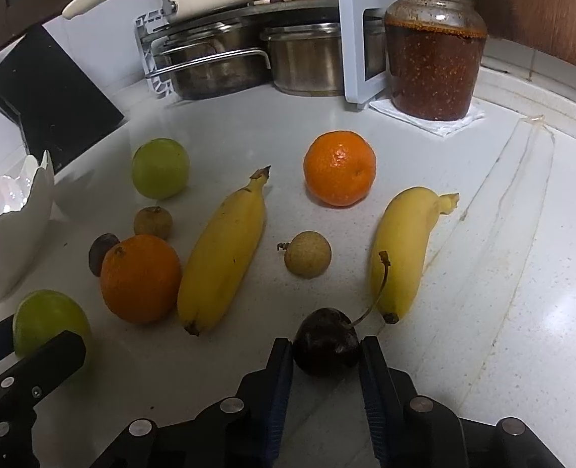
When the spot at (399, 274) and the spot at (291, 183) are compared by distance to the camera, the closer is the spot at (399, 274).
When the spot at (425, 178) and the spot at (221, 281) are compared by distance to the camera, the closer is the spot at (221, 281).
When the spot at (563, 224) and the spot at (201, 71) are compared by distance to the camera, the closer is the spot at (563, 224).
The spot at (288, 121) appears at a camera distance of 0.31m.
The segment joining the spot at (399, 274) and the spot at (563, 224) has a length of 0.15m.
